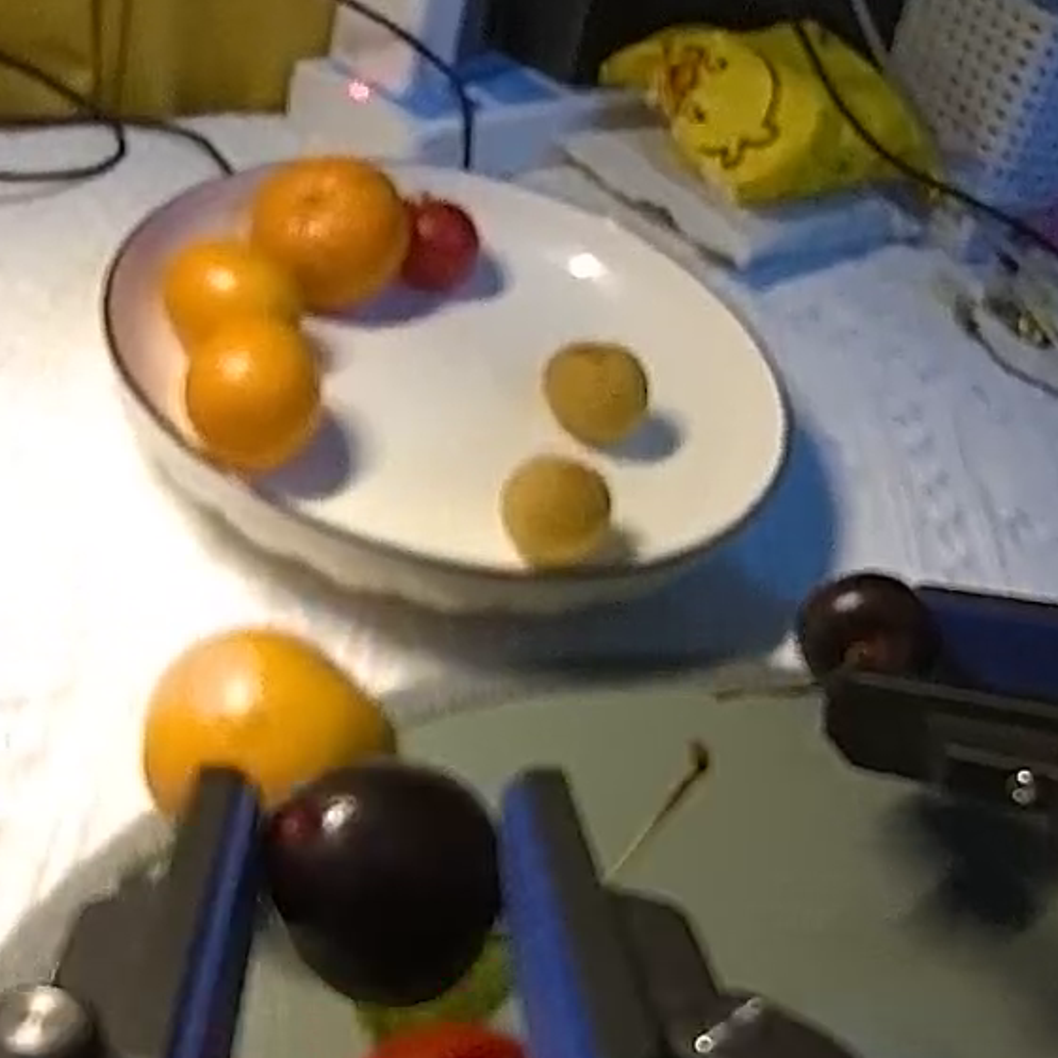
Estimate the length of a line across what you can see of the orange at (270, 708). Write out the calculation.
Actual size ≈ 3.5 cm
Opposite edges: (144, 766), (345, 675)
Size in the image = √((345 - 144)² + (766 - 675)²) = 221 px
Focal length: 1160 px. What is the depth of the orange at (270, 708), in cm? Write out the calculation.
Distance = focal length × actual size / size in the image = 1160 × 3.5 / 221 = 18.4 cm
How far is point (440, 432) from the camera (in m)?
0.298
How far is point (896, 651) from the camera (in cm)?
18.5
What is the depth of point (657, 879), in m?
0.211
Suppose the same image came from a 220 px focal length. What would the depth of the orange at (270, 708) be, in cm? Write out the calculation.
Distance = focal length × actual size / size in the image = 220 × 3.5 / 221 = 3.5 cm
